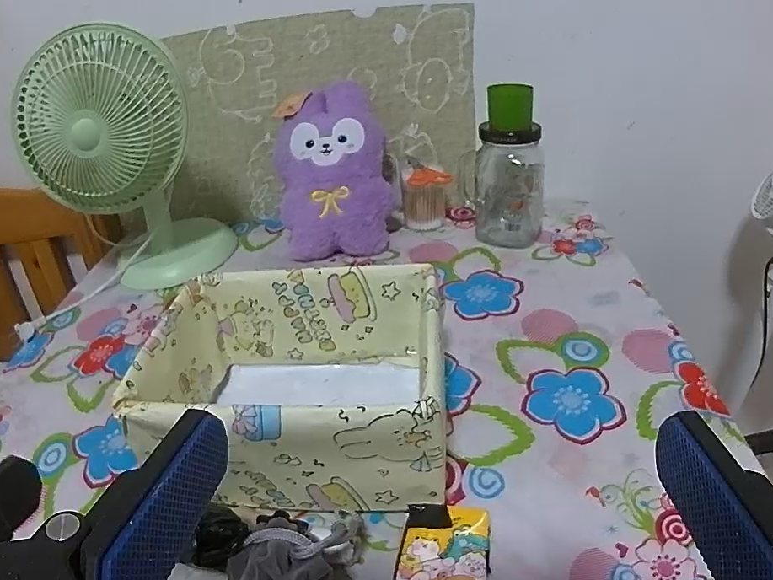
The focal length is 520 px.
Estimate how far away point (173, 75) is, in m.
0.450
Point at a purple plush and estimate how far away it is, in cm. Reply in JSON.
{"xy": [329, 147], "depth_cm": 58.8}
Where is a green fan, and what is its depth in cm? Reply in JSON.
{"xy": [99, 106], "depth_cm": 41.8}
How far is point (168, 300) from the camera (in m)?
0.543
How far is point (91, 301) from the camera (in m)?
0.539
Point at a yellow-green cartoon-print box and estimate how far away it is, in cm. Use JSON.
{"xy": [376, 456], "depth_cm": 27.0}
